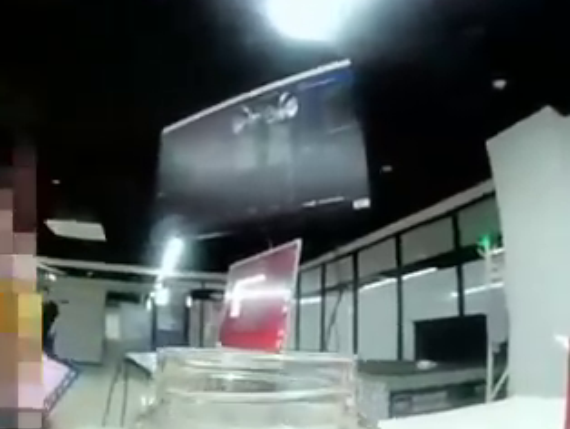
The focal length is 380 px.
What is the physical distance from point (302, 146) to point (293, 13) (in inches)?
54.95

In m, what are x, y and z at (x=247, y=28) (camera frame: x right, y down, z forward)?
(-0.201, -1.141, 2.141)

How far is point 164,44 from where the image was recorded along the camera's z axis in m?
2.252

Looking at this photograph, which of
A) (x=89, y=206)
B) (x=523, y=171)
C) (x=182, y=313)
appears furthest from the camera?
(x=182, y=313)

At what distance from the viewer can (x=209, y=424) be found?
0.076 meters

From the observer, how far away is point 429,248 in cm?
422.3

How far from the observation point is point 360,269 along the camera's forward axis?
17.176ft

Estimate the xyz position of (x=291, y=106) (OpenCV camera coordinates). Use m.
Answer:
(0.017, -0.246, 0.851)

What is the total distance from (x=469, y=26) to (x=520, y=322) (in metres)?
1.983

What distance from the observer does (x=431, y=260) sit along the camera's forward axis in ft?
13.629

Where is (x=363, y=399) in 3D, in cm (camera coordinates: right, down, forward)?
(50.6, 111.3, 213.7)

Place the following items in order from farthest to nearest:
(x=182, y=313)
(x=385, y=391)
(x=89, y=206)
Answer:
(x=182, y=313)
(x=89, y=206)
(x=385, y=391)

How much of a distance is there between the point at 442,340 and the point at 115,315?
13.390 ft

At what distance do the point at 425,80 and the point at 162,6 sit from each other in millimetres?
1755

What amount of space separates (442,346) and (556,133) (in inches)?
82.88

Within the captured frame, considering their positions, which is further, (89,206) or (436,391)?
(89,206)

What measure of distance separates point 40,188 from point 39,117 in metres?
1.415

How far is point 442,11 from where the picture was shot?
74.45 inches

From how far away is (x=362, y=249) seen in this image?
5299 mm

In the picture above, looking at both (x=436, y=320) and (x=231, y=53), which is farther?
(x=436, y=320)

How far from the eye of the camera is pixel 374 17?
201.8 centimetres

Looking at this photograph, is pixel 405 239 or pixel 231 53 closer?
pixel 231 53

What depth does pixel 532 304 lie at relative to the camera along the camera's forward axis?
223.8cm
